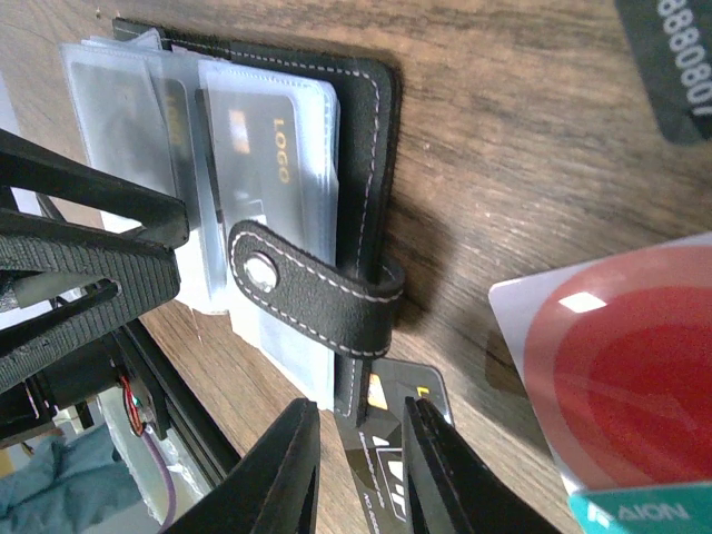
distance from fingertips to the red circle:
0.05 meters.
TCP line-up move for the black card at (669, 32):
0.04 meters to the right, 0.08 meters up.
TCP line-up move for the card holder at (367, 86):
0.00 meters to the right, 0.07 meters up.
the card holder at (367, 86) depth along approach from the fingertips:
0.02 meters.
